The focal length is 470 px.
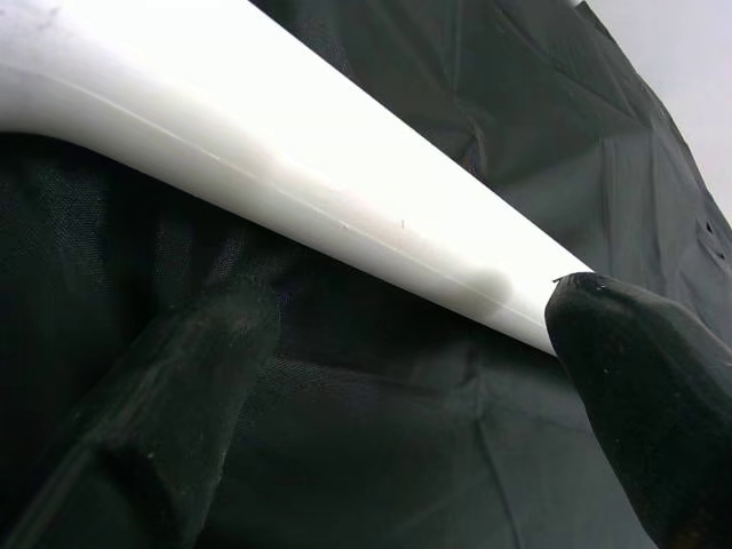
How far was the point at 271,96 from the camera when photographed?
81mm

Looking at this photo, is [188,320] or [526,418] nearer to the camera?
[188,320]

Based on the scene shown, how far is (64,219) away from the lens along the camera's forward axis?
0.09 m

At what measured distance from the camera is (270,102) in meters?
0.08

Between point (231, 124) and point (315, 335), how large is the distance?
58mm

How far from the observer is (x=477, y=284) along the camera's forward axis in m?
0.12

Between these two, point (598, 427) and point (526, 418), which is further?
point (526, 418)

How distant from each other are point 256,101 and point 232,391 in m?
0.05

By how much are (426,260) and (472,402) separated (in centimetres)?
5.9

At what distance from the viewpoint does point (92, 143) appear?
0.08m

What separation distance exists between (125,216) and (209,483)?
57mm

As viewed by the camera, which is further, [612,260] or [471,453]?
[612,260]

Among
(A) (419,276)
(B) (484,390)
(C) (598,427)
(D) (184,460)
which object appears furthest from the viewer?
(B) (484,390)

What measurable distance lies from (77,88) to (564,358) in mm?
98

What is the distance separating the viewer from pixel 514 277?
0.401 feet

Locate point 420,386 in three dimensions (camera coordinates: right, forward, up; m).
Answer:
(0.014, 0.134, -0.033)

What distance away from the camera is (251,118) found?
0.258ft

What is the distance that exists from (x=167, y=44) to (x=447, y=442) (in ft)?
0.39

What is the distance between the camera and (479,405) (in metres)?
0.14

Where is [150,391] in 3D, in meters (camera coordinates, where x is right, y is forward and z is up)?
(-0.029, 0.060, -0.016)

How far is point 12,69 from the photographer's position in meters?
0.06

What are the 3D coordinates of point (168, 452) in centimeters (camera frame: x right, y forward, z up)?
(-2.7, 6.0, -2.4)

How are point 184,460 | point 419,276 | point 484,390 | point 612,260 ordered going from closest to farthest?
1. point 184,460
2. point 419,276
3. point 484,390
4. point 612,260
